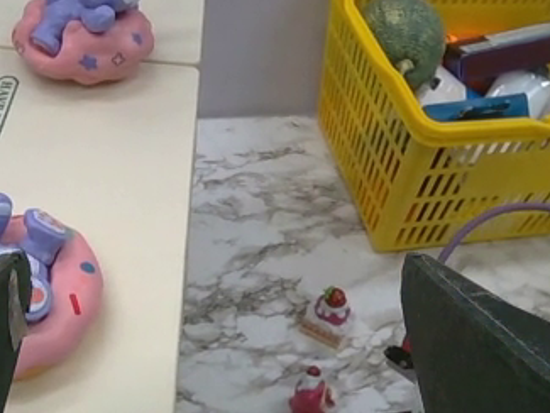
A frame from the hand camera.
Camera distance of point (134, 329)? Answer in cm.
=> 22.7cm
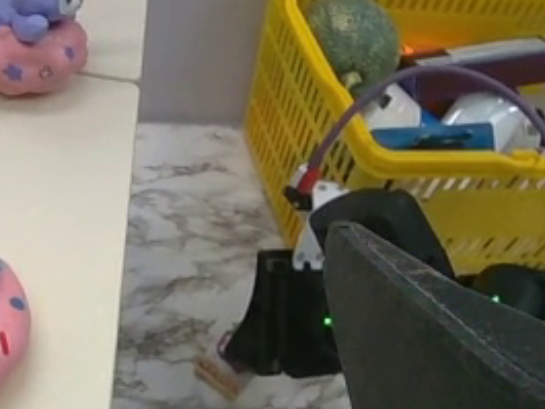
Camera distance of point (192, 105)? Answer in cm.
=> 100.2cm
